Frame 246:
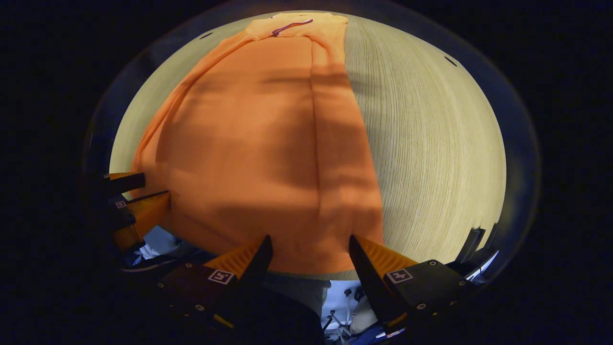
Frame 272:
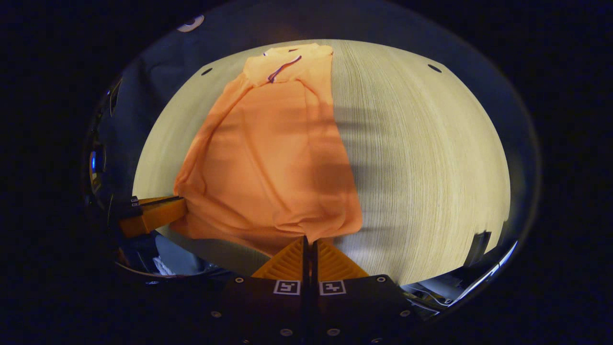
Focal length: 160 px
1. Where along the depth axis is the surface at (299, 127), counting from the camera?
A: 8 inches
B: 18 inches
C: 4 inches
A: 8 inches
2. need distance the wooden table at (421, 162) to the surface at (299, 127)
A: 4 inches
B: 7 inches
B: 7 inches
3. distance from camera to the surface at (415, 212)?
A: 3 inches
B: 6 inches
B: 6 inches
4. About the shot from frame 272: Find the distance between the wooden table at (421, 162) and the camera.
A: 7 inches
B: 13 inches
A: 7 inches
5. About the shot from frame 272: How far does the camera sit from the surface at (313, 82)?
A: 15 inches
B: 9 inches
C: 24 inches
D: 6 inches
B: 9 inches
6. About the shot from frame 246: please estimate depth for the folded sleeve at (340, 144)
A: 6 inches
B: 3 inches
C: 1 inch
A: 6 inches
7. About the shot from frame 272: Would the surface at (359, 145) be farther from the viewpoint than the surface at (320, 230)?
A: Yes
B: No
A: Yes
